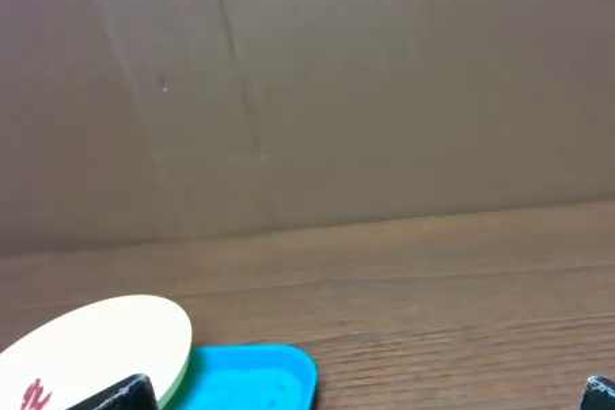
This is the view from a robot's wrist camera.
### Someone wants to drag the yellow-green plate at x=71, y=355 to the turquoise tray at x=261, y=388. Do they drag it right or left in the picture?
right

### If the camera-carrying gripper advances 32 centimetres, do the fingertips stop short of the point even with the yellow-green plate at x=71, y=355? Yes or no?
no

